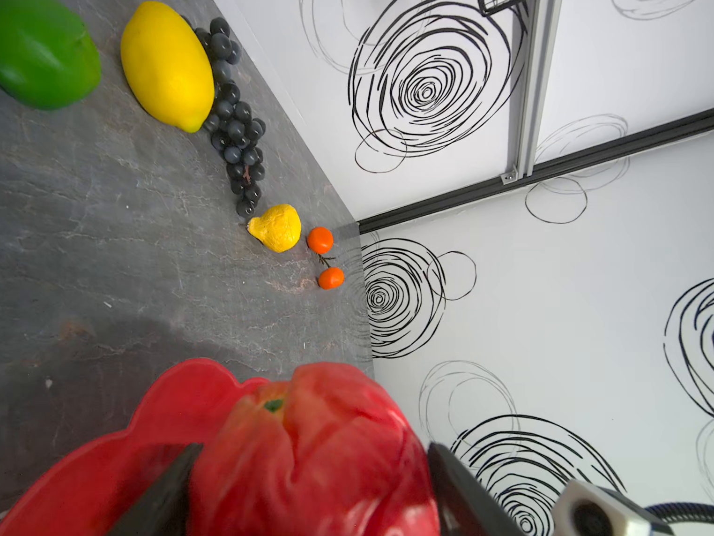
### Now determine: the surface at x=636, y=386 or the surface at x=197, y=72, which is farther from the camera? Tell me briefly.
Farther: the surface at x=636, y=386

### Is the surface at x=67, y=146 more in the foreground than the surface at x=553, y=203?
yes

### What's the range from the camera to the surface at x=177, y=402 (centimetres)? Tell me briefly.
About 18.1 cm from the camera.

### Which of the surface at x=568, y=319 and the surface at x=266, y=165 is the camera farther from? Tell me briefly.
The surface at x=568, y=319.

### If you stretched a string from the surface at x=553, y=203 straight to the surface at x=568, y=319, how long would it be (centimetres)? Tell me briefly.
26.4 cm or so.

